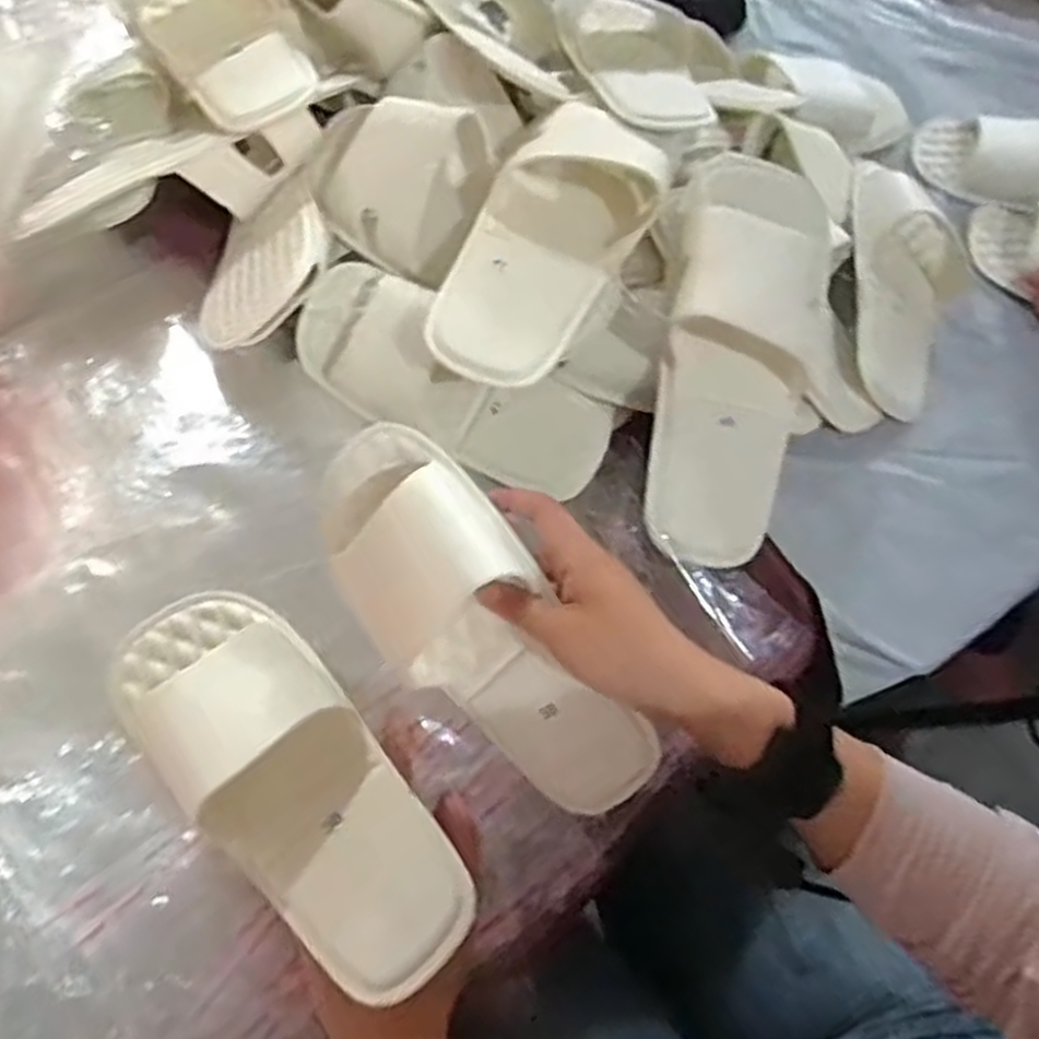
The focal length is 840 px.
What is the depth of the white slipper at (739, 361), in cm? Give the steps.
Opposite edges: (752, 157), (726, 569)
Real size across the line of sight: about 28.8 cm
Apparent size = sqrt((752 - 726)^2 + (569 - 157)^2) = 413 px
Distance from the camera = focal length * real size / apparent size = 840 * 28.8 / 413 = 58.6 cm
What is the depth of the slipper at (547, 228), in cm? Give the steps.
Opposite edges: (623, 125), (461, 377)
Real size across the line of sight: about 20.4 cm
Apparent size = sqrt((623 - 461)^2 + (377 - 125)^2) = 300 px
Distance from the camera = focal length * real size / apparent size = 840 * 20.4 / 300 = 57.1 cm
